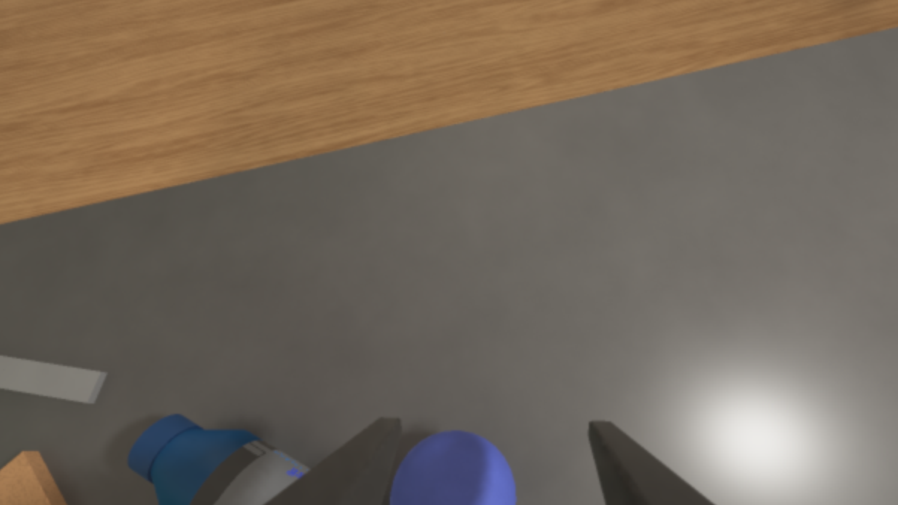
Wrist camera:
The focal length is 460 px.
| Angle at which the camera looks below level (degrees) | 66 |
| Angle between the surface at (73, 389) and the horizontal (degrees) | 0 |
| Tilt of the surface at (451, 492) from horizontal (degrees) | 11 |
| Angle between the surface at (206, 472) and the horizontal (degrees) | 20 |
